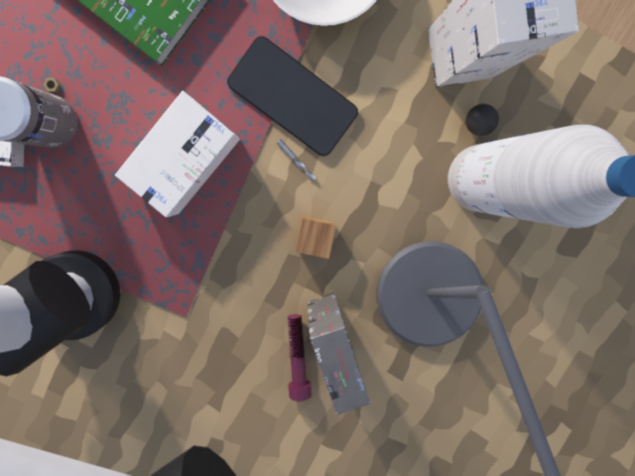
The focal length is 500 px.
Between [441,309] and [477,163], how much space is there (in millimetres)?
206

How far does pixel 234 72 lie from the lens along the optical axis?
63.1 cm

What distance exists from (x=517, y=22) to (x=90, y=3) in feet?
1.577

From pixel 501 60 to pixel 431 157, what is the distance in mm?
157

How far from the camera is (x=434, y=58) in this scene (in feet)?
2.093

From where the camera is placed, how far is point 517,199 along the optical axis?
46.9cm

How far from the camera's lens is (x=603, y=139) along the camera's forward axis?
40.7 centimetres

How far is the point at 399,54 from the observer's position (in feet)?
2.121

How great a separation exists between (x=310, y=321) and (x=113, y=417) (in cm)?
33.1

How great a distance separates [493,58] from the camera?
1.674 feet

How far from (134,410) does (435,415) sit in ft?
1.364

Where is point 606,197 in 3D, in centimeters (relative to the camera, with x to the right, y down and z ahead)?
(22.0, -3.0, 38.9)

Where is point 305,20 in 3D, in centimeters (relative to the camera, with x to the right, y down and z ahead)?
(-1.5, -25.5, 58.9)

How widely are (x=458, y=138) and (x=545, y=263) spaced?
0.205 m

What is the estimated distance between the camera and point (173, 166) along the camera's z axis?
1.920 feet

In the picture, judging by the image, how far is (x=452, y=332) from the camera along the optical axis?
672mm

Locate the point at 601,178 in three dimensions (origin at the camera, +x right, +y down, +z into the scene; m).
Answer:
(0.210, -0.044, 0.379)

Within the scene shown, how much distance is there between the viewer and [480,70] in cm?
57.8
